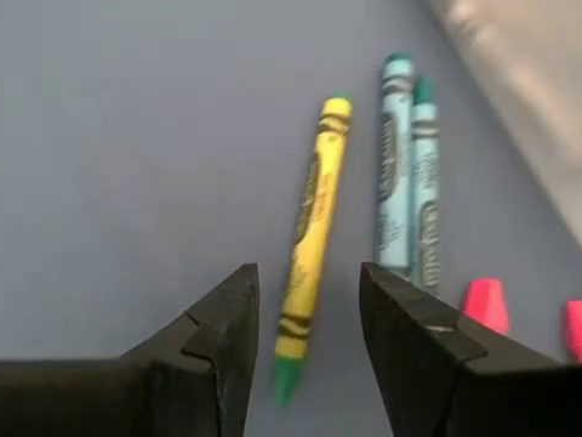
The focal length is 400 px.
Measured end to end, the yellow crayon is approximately 9 cm.
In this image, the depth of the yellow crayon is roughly 12 cm.
